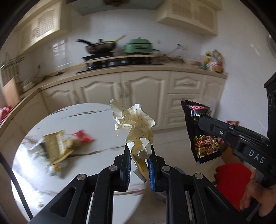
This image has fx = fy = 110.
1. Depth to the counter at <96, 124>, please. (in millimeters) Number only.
346
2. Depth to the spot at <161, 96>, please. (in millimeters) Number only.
933
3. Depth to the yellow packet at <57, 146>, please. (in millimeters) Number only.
238
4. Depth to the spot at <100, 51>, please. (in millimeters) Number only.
716
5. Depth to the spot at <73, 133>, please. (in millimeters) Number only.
311
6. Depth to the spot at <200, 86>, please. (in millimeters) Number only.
920
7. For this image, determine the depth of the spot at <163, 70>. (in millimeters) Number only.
781
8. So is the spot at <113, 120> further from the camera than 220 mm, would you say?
yes
